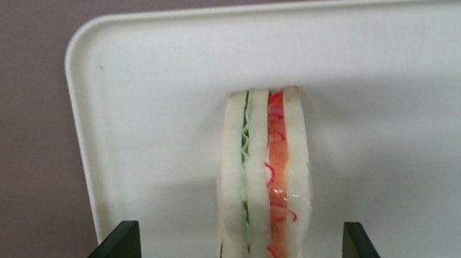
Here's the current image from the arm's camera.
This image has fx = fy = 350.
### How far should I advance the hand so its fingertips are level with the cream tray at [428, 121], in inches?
Around 3.2 inches forward.

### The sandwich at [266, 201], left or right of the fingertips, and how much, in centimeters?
That's 1.0 centimeters right.

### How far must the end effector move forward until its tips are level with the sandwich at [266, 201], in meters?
The sandwich at [266, 201]: 0.009 meters.

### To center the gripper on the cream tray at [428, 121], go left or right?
For the cream tray at [428, 121], it's right.

